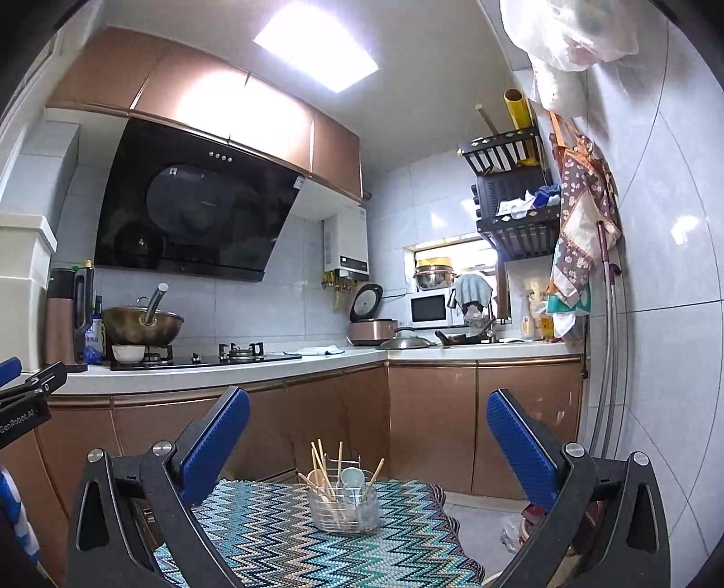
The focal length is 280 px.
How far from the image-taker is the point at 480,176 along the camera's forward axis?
46.86 inches

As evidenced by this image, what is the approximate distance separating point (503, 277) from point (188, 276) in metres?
1.690

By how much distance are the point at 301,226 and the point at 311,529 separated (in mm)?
1648

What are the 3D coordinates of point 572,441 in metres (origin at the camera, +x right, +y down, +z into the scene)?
(0.817, 0.533, 0.805)

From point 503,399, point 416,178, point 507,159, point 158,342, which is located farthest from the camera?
point 416,178

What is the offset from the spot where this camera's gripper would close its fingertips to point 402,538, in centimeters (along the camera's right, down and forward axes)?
(6.7, 43.1, 29.1)

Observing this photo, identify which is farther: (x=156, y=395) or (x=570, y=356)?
(x=570, y=356)

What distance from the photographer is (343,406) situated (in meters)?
1.083

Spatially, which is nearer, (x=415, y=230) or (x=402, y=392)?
(x=402, y=392)

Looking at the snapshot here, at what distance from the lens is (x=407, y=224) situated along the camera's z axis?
197.9 centimetres

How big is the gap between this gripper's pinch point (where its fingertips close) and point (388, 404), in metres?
1.284

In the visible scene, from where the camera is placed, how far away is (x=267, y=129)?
3.401 ft

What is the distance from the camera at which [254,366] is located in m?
0.785

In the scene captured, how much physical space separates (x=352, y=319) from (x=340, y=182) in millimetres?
893

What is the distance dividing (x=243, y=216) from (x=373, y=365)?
89.1 centimetres

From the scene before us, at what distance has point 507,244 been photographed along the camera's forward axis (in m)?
1.220

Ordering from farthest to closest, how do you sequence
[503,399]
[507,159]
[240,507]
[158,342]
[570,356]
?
[507,159] → [570,356] → [158,342] → [240,507] → [503,399]

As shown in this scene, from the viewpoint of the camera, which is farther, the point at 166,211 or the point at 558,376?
the point at 558,376

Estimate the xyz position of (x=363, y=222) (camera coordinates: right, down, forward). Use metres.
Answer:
(-0.037, -0.634, 2.005)

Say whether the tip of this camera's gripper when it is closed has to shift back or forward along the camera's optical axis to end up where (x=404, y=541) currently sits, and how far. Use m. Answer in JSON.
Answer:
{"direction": "forward", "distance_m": 0.281}

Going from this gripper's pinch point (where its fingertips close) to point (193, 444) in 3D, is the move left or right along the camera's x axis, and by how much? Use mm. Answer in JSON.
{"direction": "left", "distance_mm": 61}

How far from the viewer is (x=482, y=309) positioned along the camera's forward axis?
4.857 feet

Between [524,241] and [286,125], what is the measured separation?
4.257ft

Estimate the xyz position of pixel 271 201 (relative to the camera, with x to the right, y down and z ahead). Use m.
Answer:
(-0.445, -0.488, 1.160)

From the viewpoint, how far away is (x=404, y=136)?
1646 mm

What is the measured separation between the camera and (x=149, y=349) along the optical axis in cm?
70.3

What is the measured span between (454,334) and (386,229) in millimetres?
953
